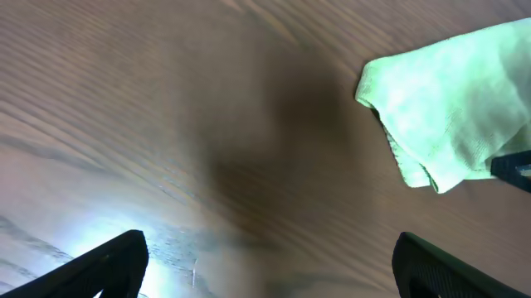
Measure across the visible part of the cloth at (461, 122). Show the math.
Physical size: about 15.3 cm
Endpoints: (438, 42), (477, 178)
Size in the image = sqrt((477 - 438)^2 + (178 - 42)^2) = 141 px
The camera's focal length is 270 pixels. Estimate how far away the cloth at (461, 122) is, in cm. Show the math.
Depth = focal length * physical size / size in the image = 270 * 15.3 / 141 = 29.3 cm
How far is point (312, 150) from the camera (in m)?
0.253
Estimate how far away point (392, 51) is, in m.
0.293
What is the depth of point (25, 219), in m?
0.191
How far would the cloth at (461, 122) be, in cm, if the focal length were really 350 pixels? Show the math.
Depth = focal length * physical size / size in the image = 350 * 15.3 / 141 = 38.0 cm
